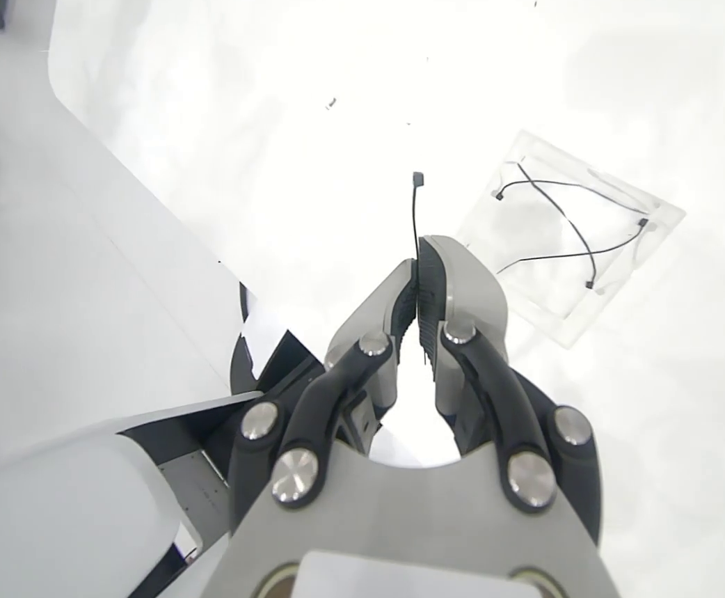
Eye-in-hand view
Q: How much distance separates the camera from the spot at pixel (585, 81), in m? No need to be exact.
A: 0.16 meters
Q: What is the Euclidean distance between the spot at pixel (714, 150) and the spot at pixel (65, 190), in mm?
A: 2680 millimeters
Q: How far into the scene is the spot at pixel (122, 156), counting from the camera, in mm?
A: 427 millimeters
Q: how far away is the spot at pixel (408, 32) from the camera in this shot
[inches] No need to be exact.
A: 8 inches
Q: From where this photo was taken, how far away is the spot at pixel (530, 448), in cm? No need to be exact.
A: 6 centimeters
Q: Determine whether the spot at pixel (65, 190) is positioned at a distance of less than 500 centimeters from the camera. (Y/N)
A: Y
